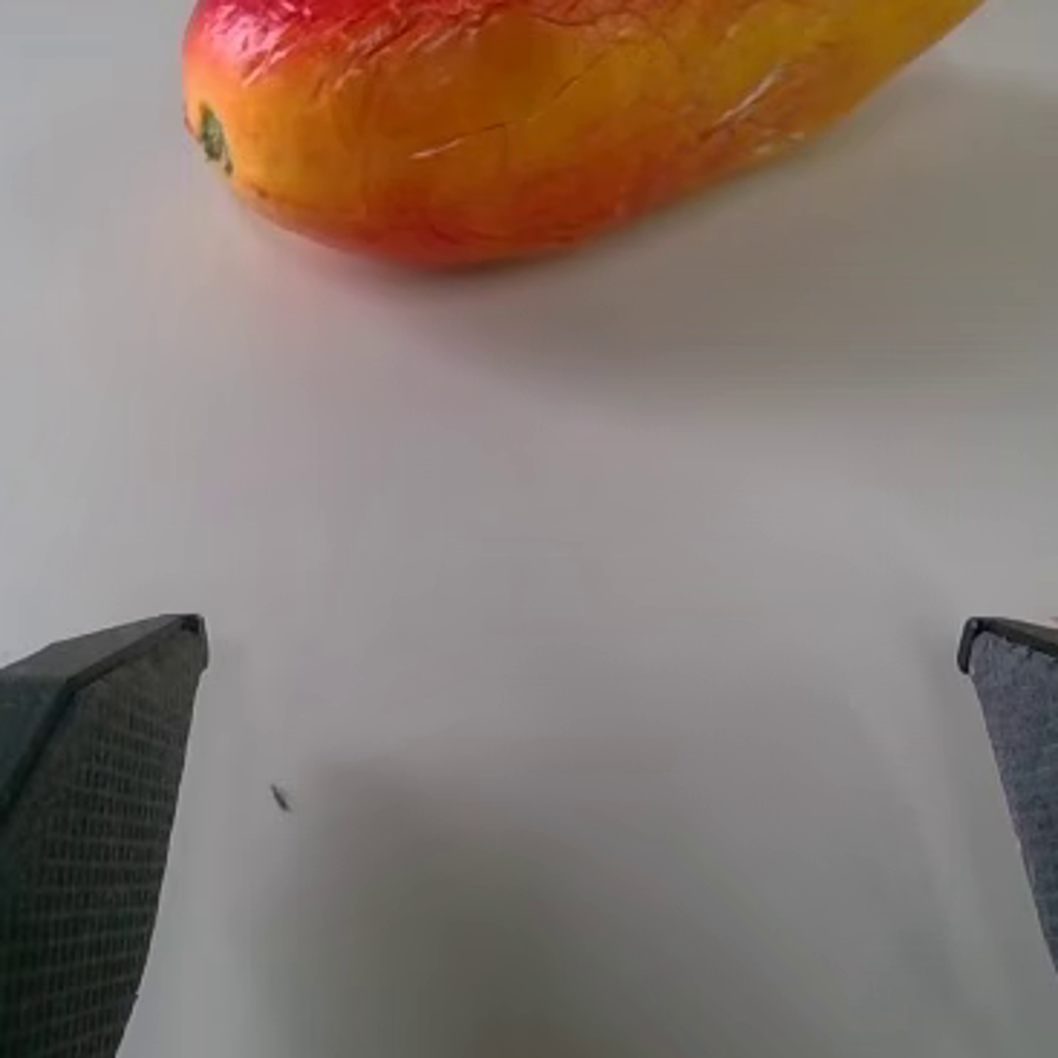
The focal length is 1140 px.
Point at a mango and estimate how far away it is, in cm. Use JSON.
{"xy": [598, 53], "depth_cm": 13.8}
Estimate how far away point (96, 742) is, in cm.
7.7
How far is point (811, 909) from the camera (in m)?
0.103
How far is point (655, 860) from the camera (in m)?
0.106
